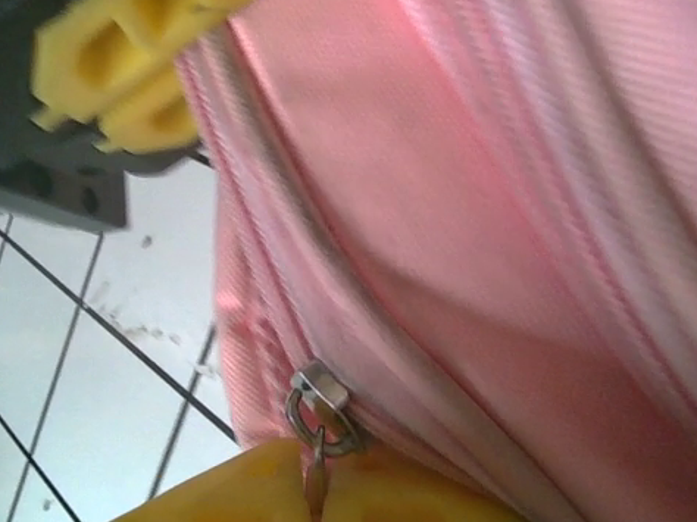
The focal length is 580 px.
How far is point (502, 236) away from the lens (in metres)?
0.07

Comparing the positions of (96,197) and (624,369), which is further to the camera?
(96,197)

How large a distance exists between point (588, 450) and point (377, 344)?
0.03 m

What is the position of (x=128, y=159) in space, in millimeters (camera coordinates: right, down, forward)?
(-41, -19, 104)

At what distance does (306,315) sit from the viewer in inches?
3.13

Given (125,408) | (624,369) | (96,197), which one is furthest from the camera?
(125,408)

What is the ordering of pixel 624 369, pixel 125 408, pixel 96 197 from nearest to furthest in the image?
pixel 624 369
pixel 96 197
pixel 125 408

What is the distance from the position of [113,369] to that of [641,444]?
10.63 inches

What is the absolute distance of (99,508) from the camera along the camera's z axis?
0.933 ft

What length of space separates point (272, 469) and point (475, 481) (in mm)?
27

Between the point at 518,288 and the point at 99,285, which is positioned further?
the point at 99,285

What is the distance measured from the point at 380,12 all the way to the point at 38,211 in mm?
79

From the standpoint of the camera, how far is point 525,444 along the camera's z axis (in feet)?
0.23

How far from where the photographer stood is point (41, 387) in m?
0.32

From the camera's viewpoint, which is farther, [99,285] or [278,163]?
[99,285]

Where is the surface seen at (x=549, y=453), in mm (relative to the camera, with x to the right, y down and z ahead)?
(23, 22, 69)

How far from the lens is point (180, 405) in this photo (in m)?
0.26

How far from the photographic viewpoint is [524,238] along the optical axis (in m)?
0.07

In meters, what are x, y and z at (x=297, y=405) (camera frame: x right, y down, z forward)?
(-0.007, 0.020, 0.080)

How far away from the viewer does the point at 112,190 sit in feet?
0.42

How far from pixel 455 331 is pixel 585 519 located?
0.03 metres

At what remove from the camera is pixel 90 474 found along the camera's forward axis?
11.44 inches

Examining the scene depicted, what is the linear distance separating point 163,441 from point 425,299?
0.23 m
